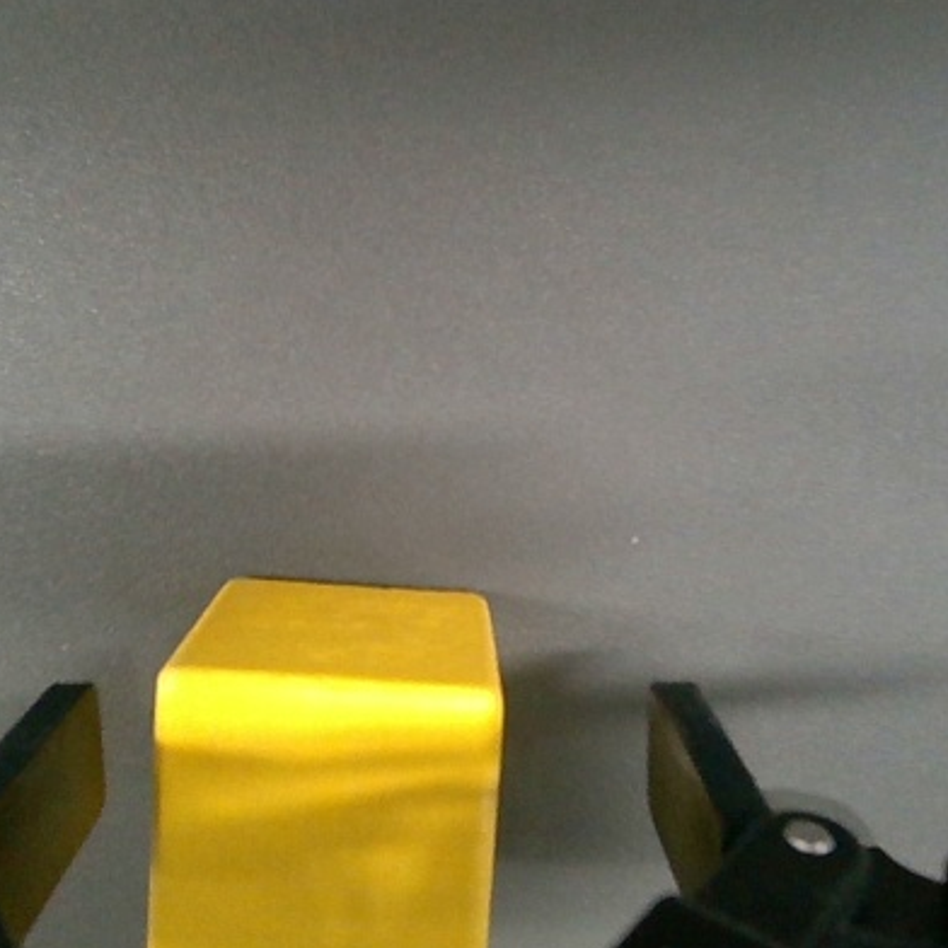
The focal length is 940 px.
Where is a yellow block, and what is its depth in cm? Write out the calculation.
Pixel: (327, 714)
Edge pixels: (159, 769), (497, 777)
Size in pixels = √((497 − 159)² + (777 − 769)²) = 338 px
Actual size ≈ 4.6 cm
Distance = focal length × actual size / size in pixels = 940 × 4.6 / 338 = 12.8 cm
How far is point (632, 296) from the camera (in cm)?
17.2
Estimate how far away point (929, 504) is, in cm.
17.4
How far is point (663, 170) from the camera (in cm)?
17.1
